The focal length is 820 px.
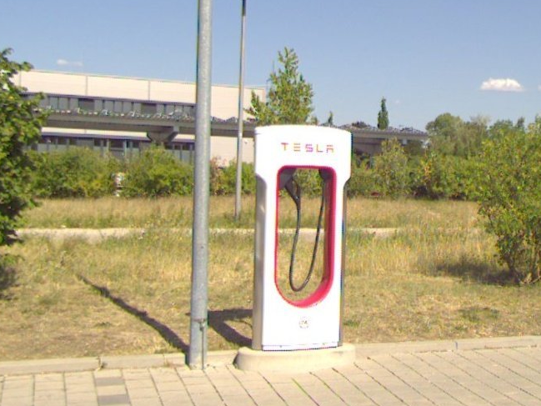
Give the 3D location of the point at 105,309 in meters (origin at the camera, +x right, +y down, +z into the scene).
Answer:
(-1.52, 0.96, 7.87)

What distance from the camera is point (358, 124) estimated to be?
2049 inches

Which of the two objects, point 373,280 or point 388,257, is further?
point 388,257

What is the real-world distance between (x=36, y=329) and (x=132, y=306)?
116 centimetres

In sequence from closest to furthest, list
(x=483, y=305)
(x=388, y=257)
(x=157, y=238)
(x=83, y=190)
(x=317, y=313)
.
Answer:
(x=317, y=313)
(x=483, y=305)
(x=388, y=257)
(x=157, y=238)
(x=83, y=190)

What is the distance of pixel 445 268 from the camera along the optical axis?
10513 mm

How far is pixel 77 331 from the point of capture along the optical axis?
6864 millimetres

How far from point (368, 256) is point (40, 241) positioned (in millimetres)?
4934

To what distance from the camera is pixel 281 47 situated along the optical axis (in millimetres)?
30265

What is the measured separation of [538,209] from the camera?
914cm

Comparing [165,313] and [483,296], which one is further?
[483,296]

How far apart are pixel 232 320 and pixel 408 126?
46.5 m

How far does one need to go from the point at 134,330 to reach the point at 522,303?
3.93 metres

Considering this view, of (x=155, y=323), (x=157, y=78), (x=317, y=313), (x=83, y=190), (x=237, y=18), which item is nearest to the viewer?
(x=317, y=313)

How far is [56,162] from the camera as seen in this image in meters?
27.5

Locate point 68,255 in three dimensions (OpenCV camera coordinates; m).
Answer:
(-2.55, 0.65, 10.88)

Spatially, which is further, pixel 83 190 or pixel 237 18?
pixel 83 190

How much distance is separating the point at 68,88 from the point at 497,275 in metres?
61.6

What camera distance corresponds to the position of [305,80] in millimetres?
31216

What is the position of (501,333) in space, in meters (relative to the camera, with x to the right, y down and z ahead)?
(2.11, 1.14, 7.34)

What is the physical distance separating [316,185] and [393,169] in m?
25.2

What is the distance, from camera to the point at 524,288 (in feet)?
30.2

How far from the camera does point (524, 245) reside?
986 centimetres
